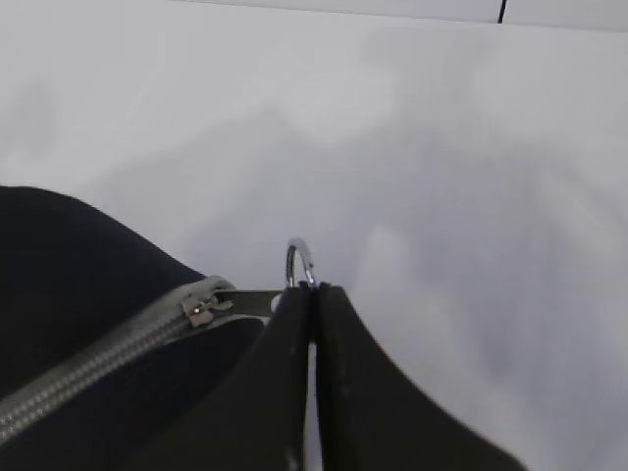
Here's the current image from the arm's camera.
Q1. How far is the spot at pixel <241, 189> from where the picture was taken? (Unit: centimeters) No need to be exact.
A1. 36

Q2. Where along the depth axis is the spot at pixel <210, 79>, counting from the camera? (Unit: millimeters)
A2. 424

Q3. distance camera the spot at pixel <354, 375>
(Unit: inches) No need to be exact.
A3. 3

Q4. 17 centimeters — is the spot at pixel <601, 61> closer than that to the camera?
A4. no

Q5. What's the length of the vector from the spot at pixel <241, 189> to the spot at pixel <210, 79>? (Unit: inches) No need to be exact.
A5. 5

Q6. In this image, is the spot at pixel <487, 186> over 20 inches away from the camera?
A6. no

